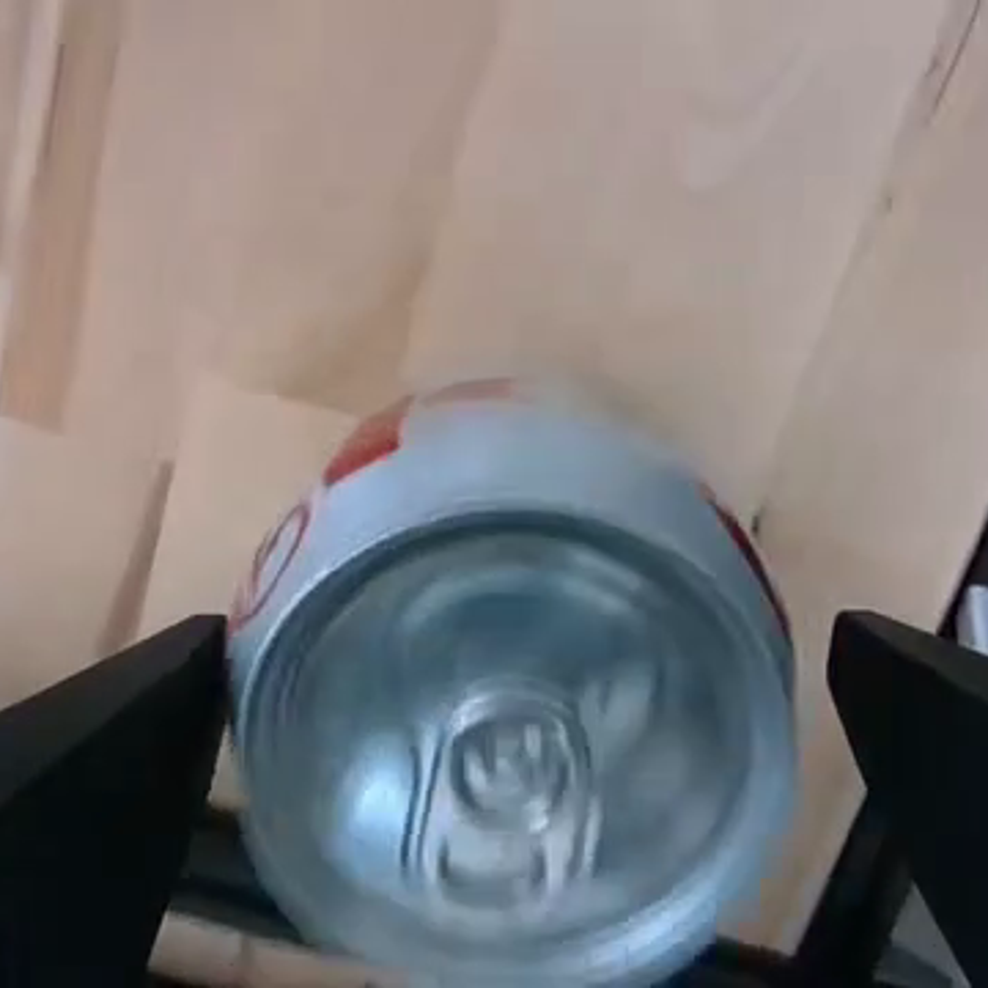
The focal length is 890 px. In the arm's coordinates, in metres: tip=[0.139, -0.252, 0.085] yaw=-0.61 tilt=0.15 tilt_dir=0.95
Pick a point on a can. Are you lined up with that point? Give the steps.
Can: pixel (511, 728)
Where the gripper would land: (540, 656)
Offset right in the image ≈ -0.005 m
Offset up in the image ≈ 0.000 m
Image right, in the arm's axes = (cos(yaw), sin(yaw)) = (cos(-0.61), sin(-0.61)) = (0.820, -0.573)
Image up, in the arm's axes = (-sin(yaw), cos(yaw)) = (0.573, 0.820)
Move = offset right × image right + offset up × image up = -0.005 × (0.820, -0.573) + 0.000 × (0.573, 0.820) = (-0.004, 0.003) m
Target = tip + move = (0.139, -0.252) + (-0.004, 0.003) = (0.135, -0.249) m
Distance to move = √((-0.004)² + 0.003²) = 0.005 m
Lined up (within 0.02 m)? 0.005 < 0.02, so yes
